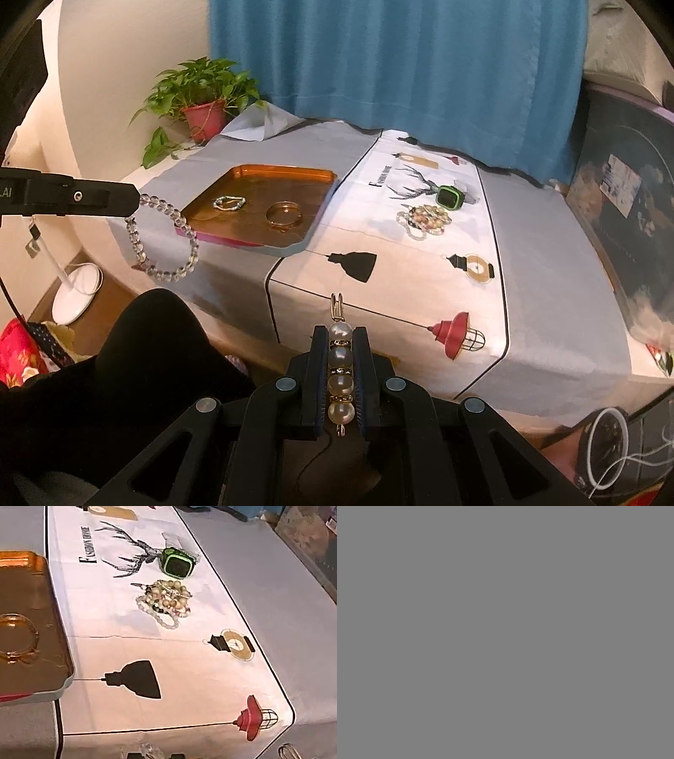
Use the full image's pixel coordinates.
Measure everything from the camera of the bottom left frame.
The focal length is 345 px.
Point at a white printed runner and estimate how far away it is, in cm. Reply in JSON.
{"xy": [115, 642], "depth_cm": 43.6}
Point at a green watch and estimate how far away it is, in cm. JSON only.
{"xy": [179, 562], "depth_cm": 56.3}
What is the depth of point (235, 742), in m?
0.45
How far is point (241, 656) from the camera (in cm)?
50.8
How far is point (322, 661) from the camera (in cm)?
58.7
